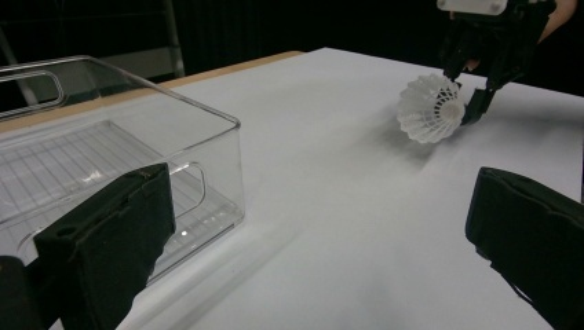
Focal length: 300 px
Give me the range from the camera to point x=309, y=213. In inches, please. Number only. 9.1
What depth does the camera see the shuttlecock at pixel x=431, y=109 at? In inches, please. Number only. 12.3
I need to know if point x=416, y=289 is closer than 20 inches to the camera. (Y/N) Y
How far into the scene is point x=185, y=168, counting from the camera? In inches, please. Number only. 6.2
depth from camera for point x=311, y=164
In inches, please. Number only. 11.5
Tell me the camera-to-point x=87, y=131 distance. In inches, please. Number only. 13.3
